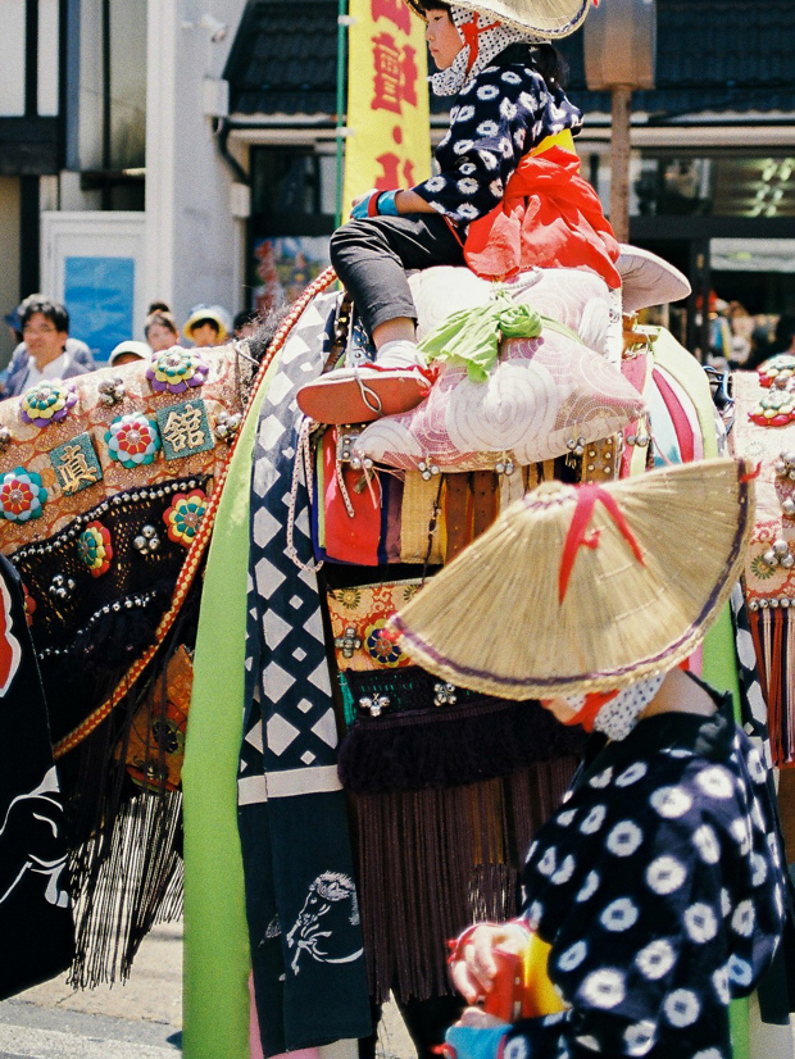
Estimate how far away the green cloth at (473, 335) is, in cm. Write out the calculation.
Endpoints: (426, 362), (509, 294)
True span ≈ 16.6 cm
Apparent span = √((509 - 426)² + (362 - 294)²) = 107 px
Focal length ≈ 1480 px
Distance from the camera = focal length × true span / apparent span = 1480 × 16.6 / 107 = 229.6 cm
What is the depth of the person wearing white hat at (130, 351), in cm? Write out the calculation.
Endpoints: (107, 361), (151, 350)
True span ≈ 16.0 cm
Apparent span = √((151 - 107)² + (361 - 350)²) = 45 px
Distance from the camera = focal length × true span / apparent span = 1480 × 16.0 / 45 = 526.2 cm
